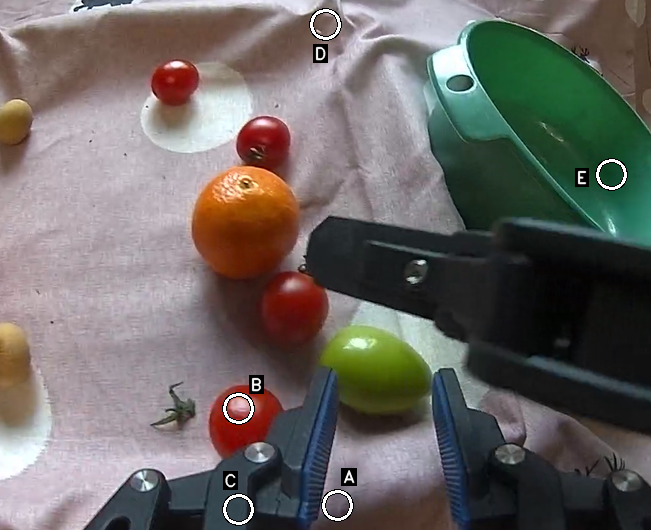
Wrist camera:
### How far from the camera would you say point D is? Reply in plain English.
Somewhere near 23.6 cm.

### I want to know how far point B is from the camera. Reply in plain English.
I'd say 12.5 cm.

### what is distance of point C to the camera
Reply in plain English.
That's 6.5 cm.

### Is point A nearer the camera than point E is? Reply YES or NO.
YES.

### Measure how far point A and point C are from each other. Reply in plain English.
6.2 cm or so.

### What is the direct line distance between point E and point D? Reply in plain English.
~25.9 cm

